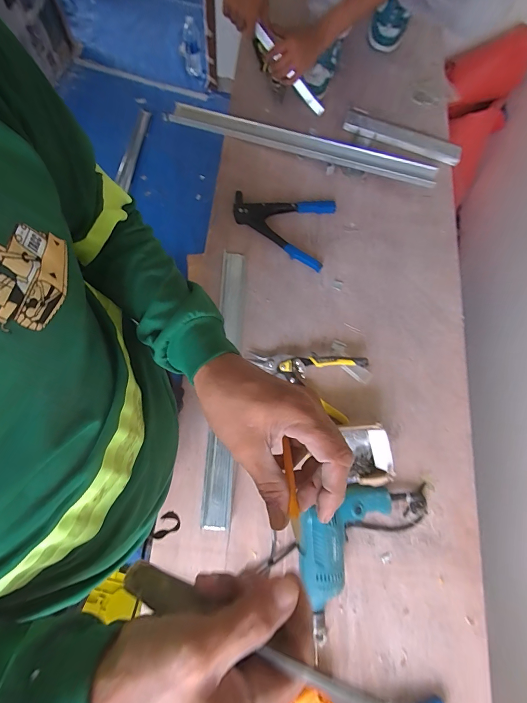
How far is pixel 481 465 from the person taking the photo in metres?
1.891

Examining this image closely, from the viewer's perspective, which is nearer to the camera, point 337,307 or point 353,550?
point 353,550

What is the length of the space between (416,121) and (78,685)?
1102mm

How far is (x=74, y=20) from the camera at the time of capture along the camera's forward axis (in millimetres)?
1749

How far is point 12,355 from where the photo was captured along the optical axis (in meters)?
0.200

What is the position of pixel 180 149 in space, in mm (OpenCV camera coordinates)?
(-398, -965, 1562)

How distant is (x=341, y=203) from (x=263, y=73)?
416 mm

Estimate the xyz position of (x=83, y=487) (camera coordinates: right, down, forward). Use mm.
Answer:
(-141, 106, 261)

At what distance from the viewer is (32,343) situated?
0.209 meters

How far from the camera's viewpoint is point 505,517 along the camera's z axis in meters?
1.796

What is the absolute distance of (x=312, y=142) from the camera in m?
0.802

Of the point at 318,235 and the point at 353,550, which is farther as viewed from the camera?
the point at 318,235

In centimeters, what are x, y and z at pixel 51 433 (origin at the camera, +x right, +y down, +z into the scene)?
(-15.2, 5.8, 23.6)

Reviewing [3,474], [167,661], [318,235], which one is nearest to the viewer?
[167,661]

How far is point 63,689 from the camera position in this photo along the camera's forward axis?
206mm

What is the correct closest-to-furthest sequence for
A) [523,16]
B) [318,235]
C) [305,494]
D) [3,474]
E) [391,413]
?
1. [3,474]
2. [305,494]
3. [391,413]
4. [318,235]
5. [523,16]

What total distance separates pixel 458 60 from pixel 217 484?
1557 millimetres

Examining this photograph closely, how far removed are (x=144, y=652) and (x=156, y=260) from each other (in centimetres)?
31.8

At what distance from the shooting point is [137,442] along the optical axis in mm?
317

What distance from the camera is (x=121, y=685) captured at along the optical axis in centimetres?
19.6

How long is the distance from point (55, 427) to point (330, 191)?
78.7 cm

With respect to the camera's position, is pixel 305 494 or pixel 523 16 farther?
pixel 523 16

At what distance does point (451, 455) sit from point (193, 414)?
51.1 centimetres
